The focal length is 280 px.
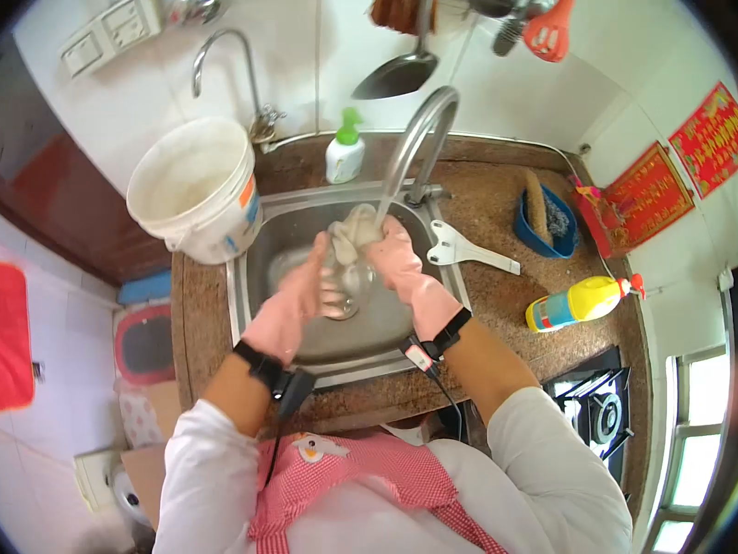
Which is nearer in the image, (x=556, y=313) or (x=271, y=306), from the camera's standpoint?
(x=271, y=306)

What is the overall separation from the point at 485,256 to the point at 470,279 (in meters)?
0.065

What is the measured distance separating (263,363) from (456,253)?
417 mm

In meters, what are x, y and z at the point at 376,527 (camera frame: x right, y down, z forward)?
(0.007, 0.176, 0.141)

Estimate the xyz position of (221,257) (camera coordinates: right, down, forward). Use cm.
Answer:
(-27.7, -3.9, 48.1)

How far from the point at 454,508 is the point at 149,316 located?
1.554m

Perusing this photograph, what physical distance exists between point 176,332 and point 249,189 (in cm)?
29.9

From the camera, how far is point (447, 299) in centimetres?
35.1

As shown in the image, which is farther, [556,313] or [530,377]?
[556,313]

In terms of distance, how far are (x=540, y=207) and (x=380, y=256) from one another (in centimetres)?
43.2

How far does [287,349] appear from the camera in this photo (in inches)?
13.40

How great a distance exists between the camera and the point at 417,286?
356 mm

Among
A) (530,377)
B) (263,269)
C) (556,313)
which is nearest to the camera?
(530,377)

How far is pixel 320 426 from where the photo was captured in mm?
423

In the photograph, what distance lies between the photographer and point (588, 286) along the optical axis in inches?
14.57

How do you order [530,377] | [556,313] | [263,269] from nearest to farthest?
[530,377] → [556,313] → [263,269]

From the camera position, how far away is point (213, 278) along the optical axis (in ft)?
1.570

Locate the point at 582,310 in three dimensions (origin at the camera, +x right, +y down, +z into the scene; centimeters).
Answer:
(36.7, 5.3, 38.0)

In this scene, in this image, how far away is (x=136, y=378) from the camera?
99.0cm

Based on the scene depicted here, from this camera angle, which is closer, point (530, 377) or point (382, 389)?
point (530, 377)

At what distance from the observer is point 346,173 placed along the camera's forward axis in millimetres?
554

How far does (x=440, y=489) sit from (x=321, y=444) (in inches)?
5.67

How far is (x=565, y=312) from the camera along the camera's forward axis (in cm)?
42.3
